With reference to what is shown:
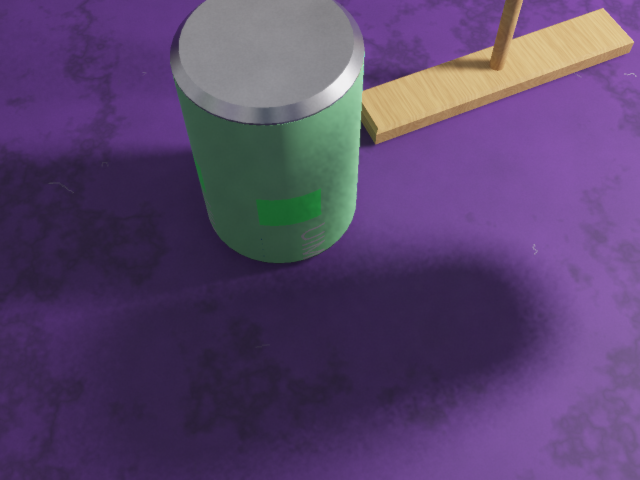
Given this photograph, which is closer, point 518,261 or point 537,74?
point 518,261

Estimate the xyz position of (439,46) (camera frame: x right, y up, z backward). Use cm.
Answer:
(6.9, 11.1, -43.1)

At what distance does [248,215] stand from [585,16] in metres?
0.240

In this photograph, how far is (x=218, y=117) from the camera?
0.882 ft

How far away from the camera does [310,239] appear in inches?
13.40

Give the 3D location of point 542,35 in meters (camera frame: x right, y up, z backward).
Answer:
(0.124, 0.114, -0.418)

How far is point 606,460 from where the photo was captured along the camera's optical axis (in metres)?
0.309

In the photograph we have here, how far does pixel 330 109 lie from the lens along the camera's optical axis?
27.2 centimetres

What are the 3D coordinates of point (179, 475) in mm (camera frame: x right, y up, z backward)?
(-58, -97, -307)

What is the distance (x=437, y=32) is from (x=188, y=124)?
0.201 m

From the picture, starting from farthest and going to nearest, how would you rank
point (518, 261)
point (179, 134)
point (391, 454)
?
1. point (179, 134)
2. point (518, 261)
3. point (391, 454)

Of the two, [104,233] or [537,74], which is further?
[537,74]

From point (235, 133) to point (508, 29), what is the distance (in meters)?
0.178

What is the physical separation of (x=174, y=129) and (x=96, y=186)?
0.170ft

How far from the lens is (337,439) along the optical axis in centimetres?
31.4

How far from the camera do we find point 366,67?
423 mm

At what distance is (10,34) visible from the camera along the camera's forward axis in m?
0.439

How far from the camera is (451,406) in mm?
321

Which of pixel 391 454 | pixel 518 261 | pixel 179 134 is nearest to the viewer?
pixel 391 454

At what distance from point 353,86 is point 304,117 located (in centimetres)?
2.4

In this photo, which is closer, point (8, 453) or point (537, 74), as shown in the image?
point (8, 453)

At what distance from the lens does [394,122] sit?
387mm

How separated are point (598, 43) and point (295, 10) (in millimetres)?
207
